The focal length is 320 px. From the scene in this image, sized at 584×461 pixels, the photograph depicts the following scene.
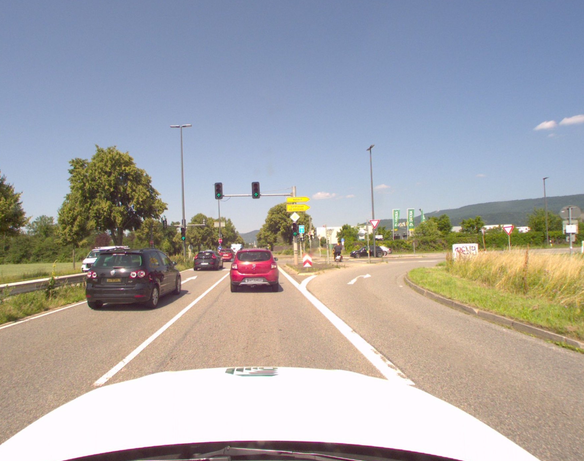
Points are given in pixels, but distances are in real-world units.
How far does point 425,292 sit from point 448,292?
3.47 feet

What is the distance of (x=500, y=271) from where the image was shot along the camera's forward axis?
38.5 ft

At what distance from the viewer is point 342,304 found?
28.8 feet

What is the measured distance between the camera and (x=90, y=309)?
712 cm

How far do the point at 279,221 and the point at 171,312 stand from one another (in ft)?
236

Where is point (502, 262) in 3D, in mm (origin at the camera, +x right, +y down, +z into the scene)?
(7026, 1103, 12044)

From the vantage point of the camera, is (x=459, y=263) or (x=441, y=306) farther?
(x=459, y=263)

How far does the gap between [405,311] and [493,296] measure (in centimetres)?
254

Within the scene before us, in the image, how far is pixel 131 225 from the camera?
4792cm

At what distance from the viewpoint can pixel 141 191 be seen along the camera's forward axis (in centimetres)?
4279

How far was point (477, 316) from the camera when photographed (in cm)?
735

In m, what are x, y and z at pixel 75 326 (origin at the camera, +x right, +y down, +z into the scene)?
(-4.36, 1.91, 5.83)

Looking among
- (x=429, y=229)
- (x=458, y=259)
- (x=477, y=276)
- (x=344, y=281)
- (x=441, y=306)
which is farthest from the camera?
(x=429, y=229)

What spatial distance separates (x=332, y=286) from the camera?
1285 cm

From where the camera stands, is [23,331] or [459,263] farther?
[459,263]

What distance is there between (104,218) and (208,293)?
122 ft

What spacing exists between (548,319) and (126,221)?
169ft

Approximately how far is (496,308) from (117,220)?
1704 inches

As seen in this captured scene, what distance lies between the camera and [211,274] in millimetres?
18981

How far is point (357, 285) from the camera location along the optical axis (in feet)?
42.5

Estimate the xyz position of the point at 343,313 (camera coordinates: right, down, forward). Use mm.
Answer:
(1123, 1872, 7515)

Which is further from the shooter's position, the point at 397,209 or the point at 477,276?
the point at 397,209

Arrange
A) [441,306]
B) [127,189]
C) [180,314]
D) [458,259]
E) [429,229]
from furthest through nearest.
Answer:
[429,229]
[127,189]
[458,259]
[441,306]
[180,314]
